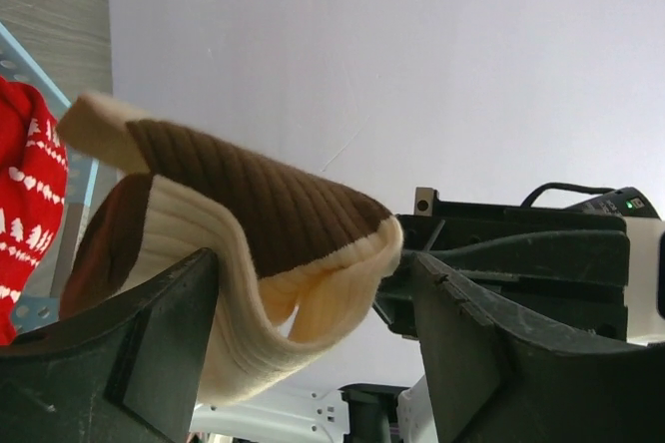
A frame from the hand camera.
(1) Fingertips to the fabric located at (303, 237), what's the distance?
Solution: 1.3 centimeters.
